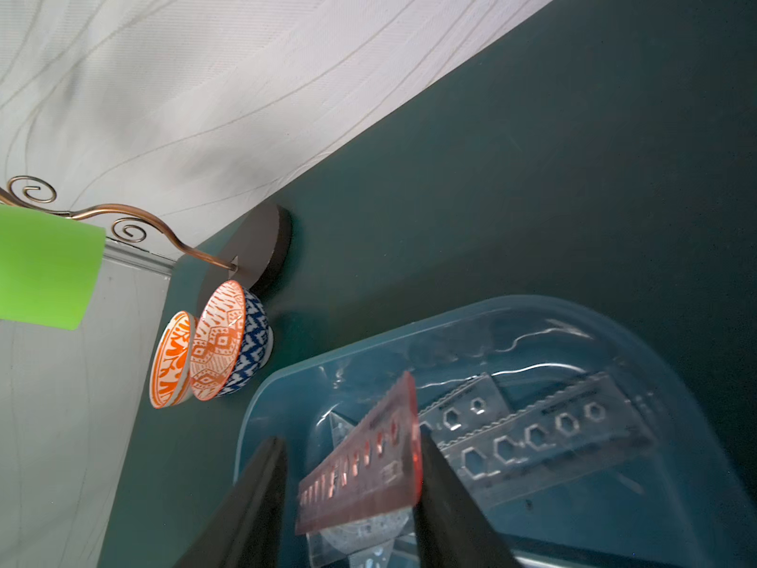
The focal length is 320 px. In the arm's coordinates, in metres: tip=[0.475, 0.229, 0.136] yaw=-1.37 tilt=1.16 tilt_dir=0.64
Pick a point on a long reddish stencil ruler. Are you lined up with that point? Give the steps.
Long reddish stencil ruler: at (358, 472)
Spot straight below the gripper: (374, 465)
Offset right in the image ~ -0.012 m
Offset up in the image ~ -0.003 m
Image right, in the arm's axes = (cos(yaw), sin(yaw)) = (cos(-1.37), sin(-1.37)) = (0.199, -0.980)
Image up, in the arm's axes = (-sin(yaw), cos(yaw)) = (0.980, 0.199)
Move = offset right * image right + offset up * image up = -0.012 * (0.199, -0.980) + (-0.003) * (0.980, 0.199) = (-0.005, 0.011) m
Target = tip + move = (0.475, 0.229) + (-0.005, 0.011) = (0.470, 0.240) m
Length of the move = sqrt((-0.005)**2 + 0.011**2) = 0.012 m
Lined up (within 0.02 m)? 0.012 < 0.02, so yes
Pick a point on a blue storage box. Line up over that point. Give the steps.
Blue storage box: at (317, 363)
Spot straight below the gripper: (374, 465)
Offset right in the image ~ -0.084 m
Offset up in the image ~ 0.058 m
Image right, in the arm's axes = (cos(yaw), sin(yaw)) = (cos(-1.37), sin(-1.37)) = (0.199, -0.980)
Image up, in the arm's axes = (-sin(yaw), cos(yaw)) = (0.980, 0.199)
Move = offset right * image right + offset up * image up = -0.084 * (0.199, -0.980) + 0.058 * (0.980, 0.199) = (0.040, 0.094) m
Target = tip + move = (0.475, 0.229) + (0.040, 0.094) = (0.515, 0.323) m
Length of the move = sqrt(0.040**2 + 0.094**2) = 0.102 m
Lined up before moving (within 0.02 m)? 0.102 >= 0.02, so no
